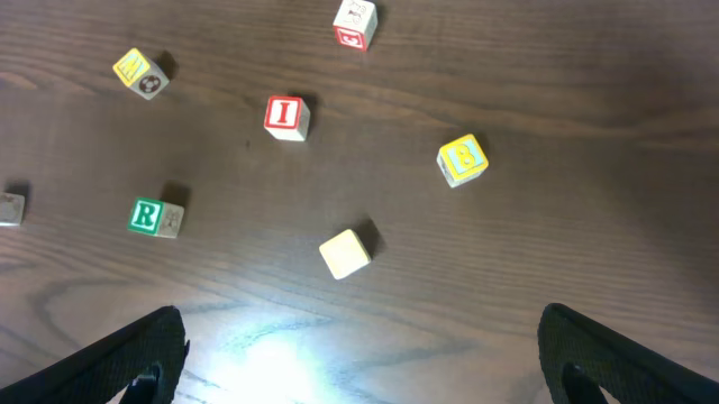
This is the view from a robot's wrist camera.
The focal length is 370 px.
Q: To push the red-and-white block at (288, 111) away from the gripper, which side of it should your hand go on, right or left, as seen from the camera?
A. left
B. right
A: B. right
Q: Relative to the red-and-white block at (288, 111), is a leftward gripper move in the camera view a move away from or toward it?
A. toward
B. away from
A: A. toward
